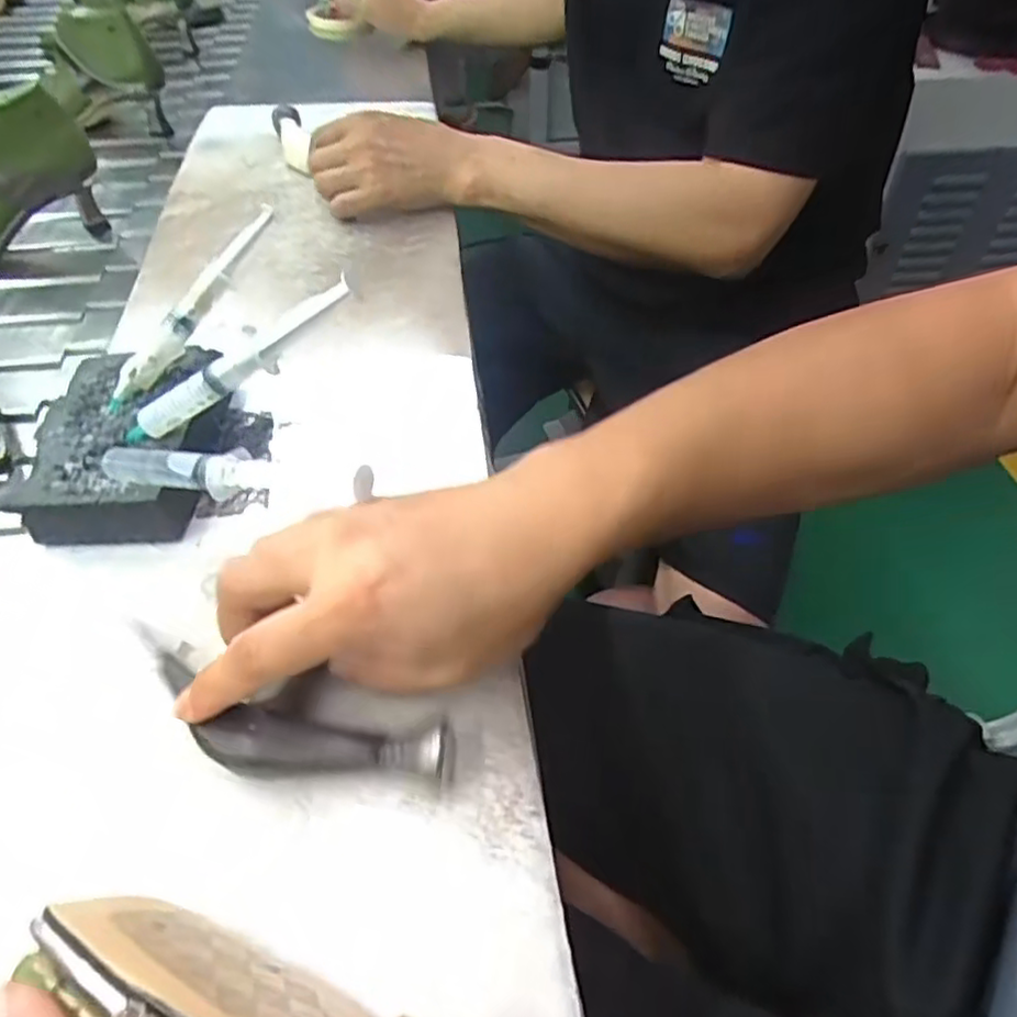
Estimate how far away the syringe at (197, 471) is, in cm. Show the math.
Edge pixels: (101, 470), (272, 479)
Actual size: about 8.3 cm
Apparent size = sqrt((272 - 101)^2 + (479 - 470)^2) = 171 px
Focal length: about 720 px
Depth = focal length * actual size / apparent size = 720 * 8.3 / 171 = 34.9 cm
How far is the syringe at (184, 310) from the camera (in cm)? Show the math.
Edge pixels: (273, 213), (110, 408)
Actual size: about 14.9 cm
Apparent size = sqrt((273 - 110)^2 + (408 - 213)^2) = 254 px
Depth = focal length * actual size / apparent size = 720 * 14.9 / 254 = 42.2 cm
